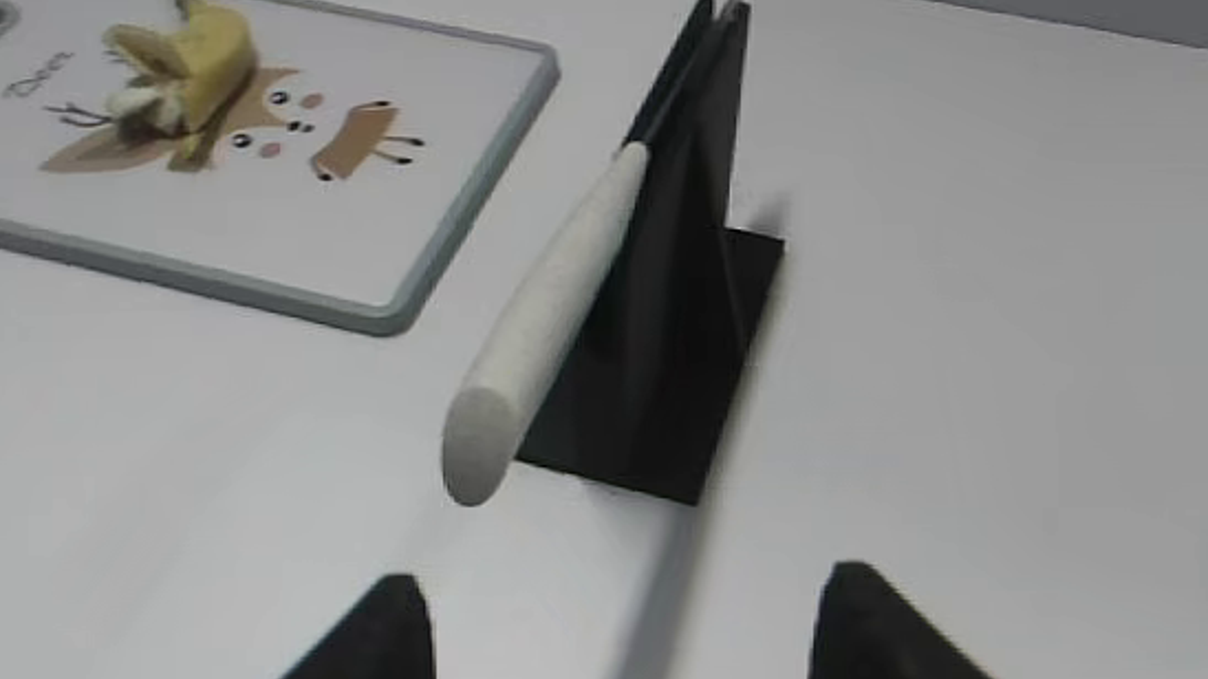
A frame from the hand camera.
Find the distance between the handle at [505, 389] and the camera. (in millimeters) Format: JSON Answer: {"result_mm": 262}
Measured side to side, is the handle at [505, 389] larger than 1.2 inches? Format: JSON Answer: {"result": false}
